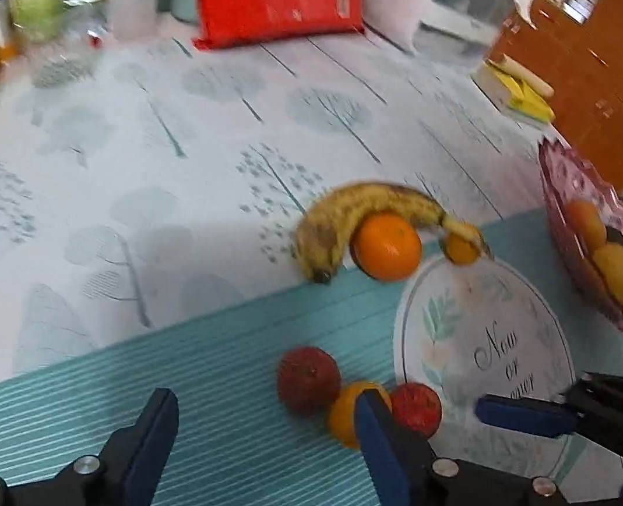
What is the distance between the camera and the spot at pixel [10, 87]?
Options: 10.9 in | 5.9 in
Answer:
10.9 in
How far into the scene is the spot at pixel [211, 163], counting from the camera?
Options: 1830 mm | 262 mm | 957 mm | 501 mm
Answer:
262 mm
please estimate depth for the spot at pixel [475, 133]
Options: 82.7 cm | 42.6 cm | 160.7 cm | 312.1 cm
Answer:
42.6 cm
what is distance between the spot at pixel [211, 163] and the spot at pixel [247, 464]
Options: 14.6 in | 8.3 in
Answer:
8.3 in
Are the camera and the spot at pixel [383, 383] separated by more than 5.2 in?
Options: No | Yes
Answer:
Yes
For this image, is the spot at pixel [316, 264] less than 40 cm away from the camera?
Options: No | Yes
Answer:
Yes
